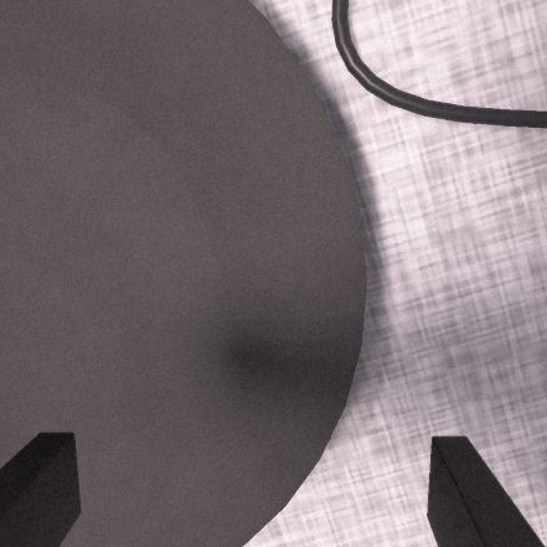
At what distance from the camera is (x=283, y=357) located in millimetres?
185

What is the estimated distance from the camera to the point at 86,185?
190mm

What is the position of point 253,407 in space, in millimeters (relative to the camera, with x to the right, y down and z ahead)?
(-7, 48, 190)

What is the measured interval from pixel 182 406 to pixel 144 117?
0.345 ft

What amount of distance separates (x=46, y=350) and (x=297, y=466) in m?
0.103

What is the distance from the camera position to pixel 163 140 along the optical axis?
18.4cm

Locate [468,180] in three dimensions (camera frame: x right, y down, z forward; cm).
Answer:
(6.8, -3.2, 18.1)

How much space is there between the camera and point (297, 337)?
182 millimetres

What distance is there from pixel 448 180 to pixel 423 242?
23 millimetres

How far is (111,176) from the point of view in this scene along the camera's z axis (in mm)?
189

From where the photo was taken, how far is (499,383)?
0.633 feet

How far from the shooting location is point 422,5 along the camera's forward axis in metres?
0.173

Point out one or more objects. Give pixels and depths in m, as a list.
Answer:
- plate [142, 251]: 0.192 m

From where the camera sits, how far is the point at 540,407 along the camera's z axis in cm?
19.3
